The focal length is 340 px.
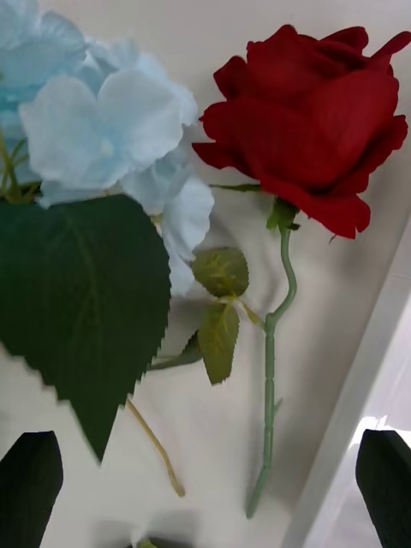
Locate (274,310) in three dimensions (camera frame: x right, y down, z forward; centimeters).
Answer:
(4.6, 2.2, 21.1)

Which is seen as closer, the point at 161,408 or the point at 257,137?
the point at 257,137

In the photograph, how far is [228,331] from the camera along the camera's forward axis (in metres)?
0.195

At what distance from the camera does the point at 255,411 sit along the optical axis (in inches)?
9.14

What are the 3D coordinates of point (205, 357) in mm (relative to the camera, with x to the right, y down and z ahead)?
(2, 40, 164)

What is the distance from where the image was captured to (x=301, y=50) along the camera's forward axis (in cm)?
13.0

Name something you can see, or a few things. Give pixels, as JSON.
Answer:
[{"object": "blue flower", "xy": [102, 121]}]

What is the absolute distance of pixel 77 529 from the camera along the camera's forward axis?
27.9 cm

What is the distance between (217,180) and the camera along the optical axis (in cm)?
19.2

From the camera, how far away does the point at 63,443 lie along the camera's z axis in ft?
0.834

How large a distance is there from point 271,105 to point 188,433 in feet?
0.709

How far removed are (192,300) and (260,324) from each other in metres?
0.046

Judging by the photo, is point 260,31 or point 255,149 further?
point 260,31

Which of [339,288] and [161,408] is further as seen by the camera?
[161,408]

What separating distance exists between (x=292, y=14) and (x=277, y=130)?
85 millimetres

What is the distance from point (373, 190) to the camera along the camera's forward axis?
0.611 feet

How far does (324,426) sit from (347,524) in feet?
0.236

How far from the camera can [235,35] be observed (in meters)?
0.171
